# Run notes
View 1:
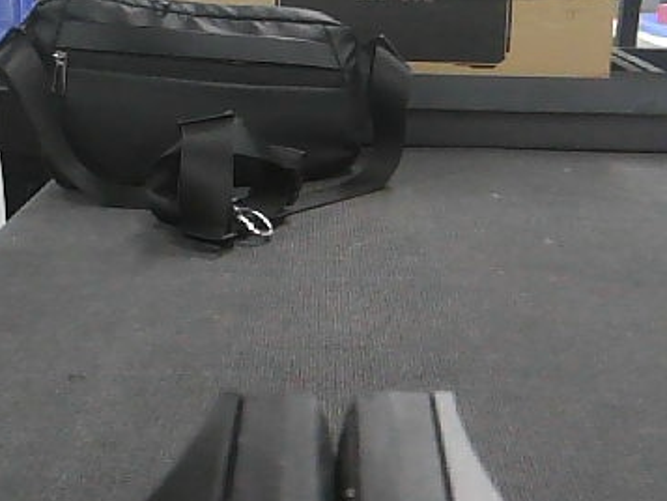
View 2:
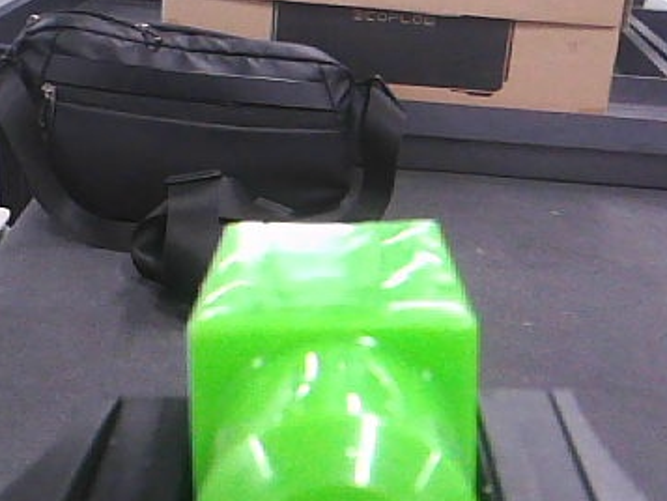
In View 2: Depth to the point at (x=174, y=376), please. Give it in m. 0.602 m.
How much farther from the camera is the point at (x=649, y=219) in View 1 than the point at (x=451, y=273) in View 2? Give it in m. 0.639 m.
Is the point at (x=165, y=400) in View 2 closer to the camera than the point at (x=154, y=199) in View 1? Yes.
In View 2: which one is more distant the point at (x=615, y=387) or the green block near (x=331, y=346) The point at (x=615, y=387).
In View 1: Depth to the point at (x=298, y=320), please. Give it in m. 0.547 m.
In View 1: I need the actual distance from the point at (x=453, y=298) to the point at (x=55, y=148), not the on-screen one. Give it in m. 0.369 m.
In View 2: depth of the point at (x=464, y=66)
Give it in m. 0.902 m.
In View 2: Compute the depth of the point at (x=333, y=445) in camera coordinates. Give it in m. 0.081 m.
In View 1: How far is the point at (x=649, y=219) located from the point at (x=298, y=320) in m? 0.339 m.
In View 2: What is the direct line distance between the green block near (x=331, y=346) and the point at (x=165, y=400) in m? 0.026 m.
